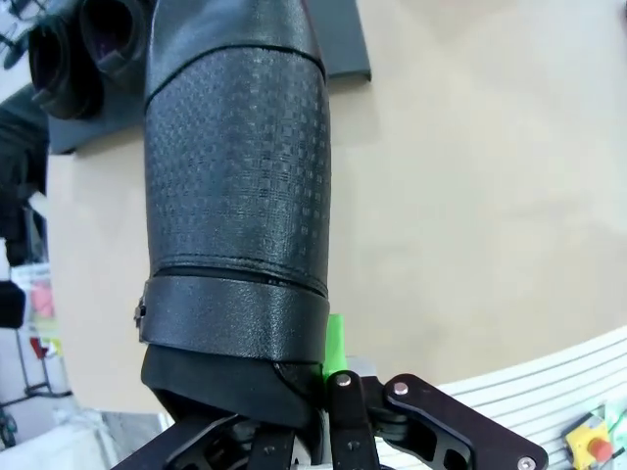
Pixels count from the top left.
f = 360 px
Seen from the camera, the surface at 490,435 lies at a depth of 7.6 centimeters.
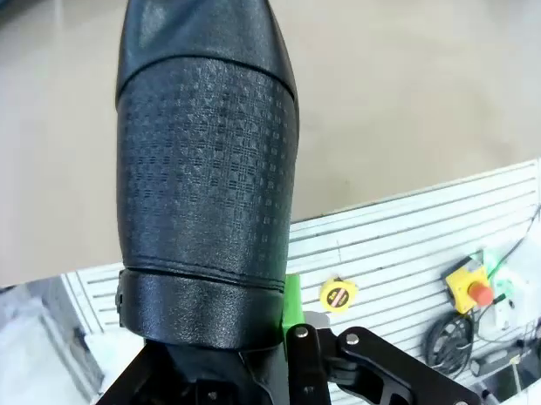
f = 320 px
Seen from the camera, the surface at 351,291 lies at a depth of 51.9 centimeters.
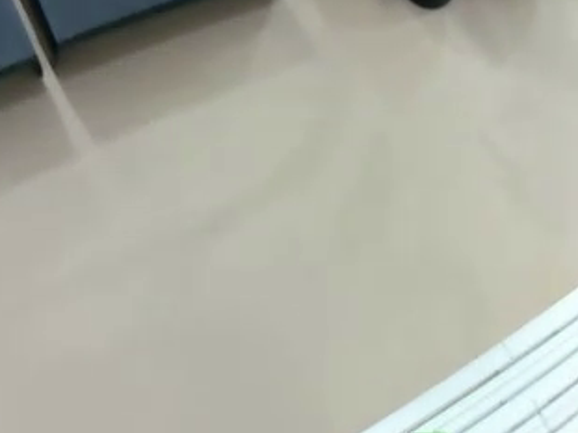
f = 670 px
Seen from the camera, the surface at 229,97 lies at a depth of 57.8 centimeters.
